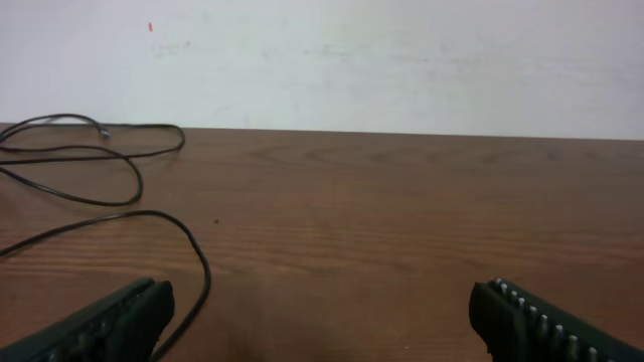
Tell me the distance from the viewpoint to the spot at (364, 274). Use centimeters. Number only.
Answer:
32.5
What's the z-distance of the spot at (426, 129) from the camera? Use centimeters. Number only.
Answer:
63.9
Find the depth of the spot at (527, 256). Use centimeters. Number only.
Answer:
36.3
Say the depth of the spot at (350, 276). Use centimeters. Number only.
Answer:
32.1
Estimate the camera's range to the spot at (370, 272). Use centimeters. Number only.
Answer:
32.8
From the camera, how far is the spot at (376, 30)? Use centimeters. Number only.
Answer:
54.2
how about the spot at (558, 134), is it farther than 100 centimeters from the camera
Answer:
no
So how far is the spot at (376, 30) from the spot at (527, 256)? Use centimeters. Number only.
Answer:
40.5
